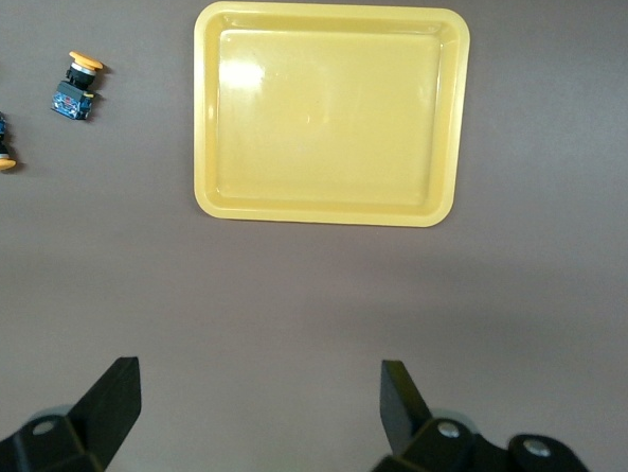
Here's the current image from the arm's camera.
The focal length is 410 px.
would 30 cm of forward travel leave the gripper short of the yellow tray at (329, 105)
(yes/no)

Yes

distance left right from fingers to the yellow tray at (329, 105)?

Looks like 6.4 cm right.

How far is the yellow tray at (329, 105) displaced vertically from the end effector's aim, in the end effector frame?

About 16.3 cm up.

